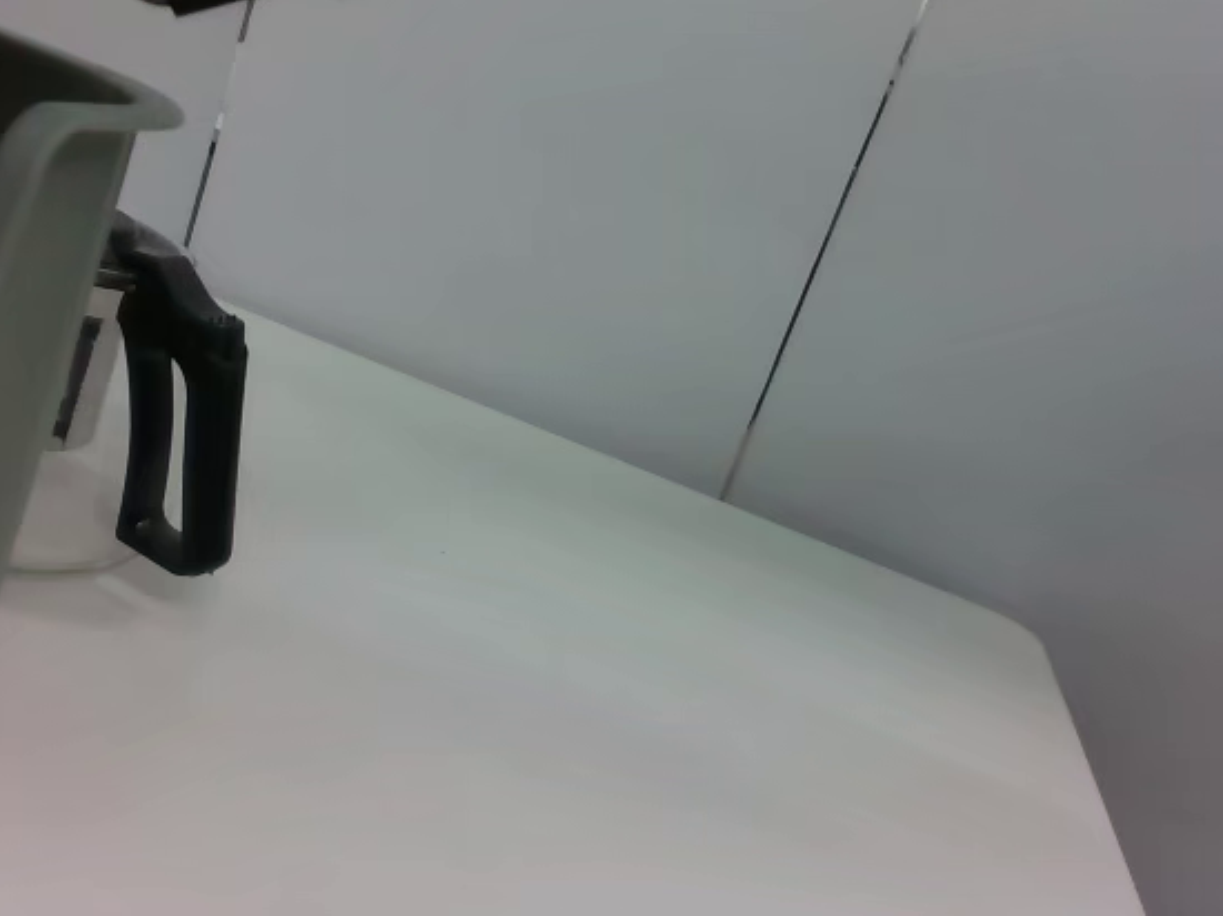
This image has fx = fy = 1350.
Q: Could you estimate how far the black handle is from the camera?
1: 44.6 cm 2: 8.5 cm 3: 14.8 cm 4: 25.7 cm
A: 1
Q: how long is the black handle
1: 11.0 cm 2: 5.4 cm 3: 47.0 cm 4: 22.8 cm
A: 1
